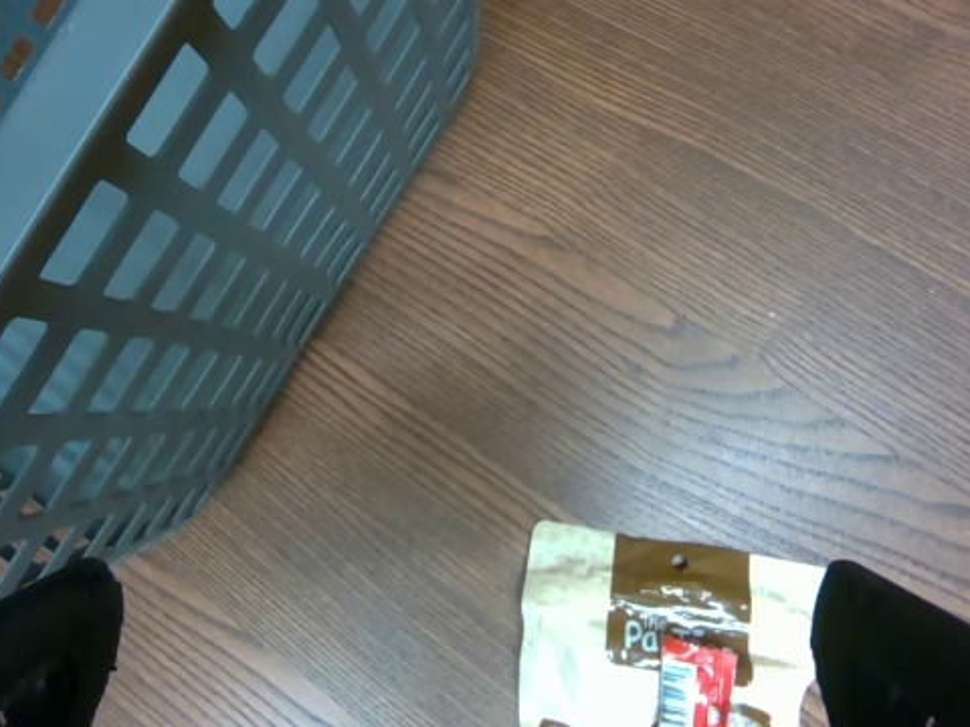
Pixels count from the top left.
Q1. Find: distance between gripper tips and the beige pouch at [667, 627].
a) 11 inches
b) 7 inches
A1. a)

